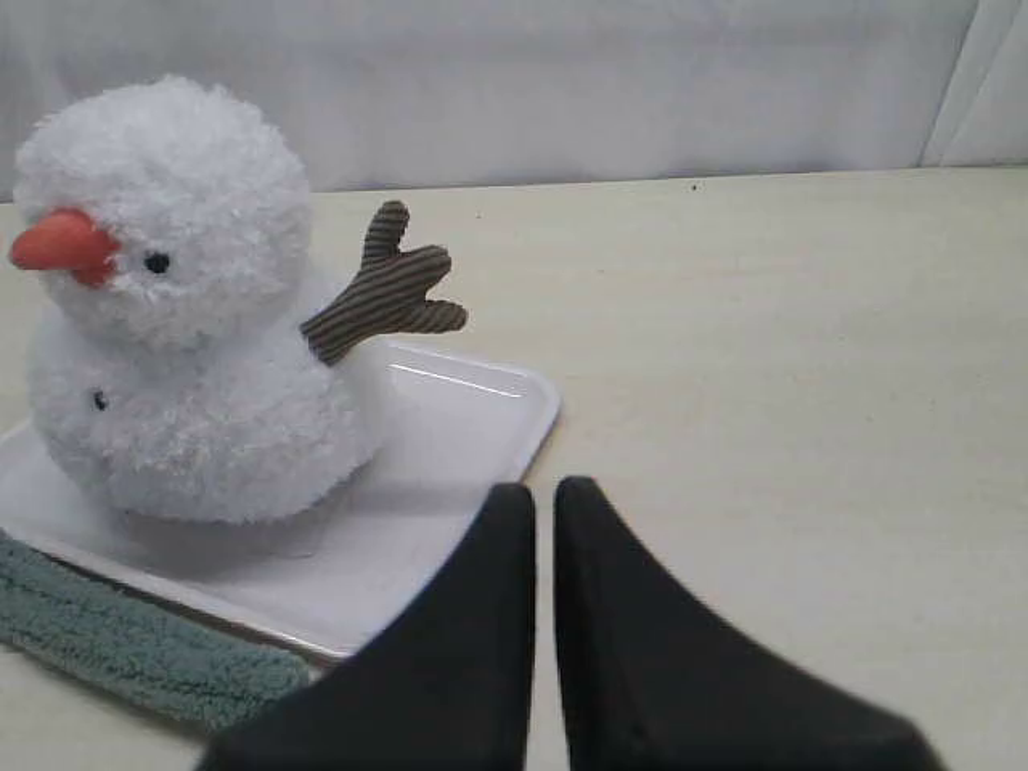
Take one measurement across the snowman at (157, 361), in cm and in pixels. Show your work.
True span ≈ 16.0 cm
Opposite edges: (77, 484), (294, 156)
Span in the image = √((294 - 77)² + (484 - 156)²) = 393 px
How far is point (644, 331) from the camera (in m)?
0.493
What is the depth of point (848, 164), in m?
0.692
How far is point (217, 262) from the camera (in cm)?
27.1
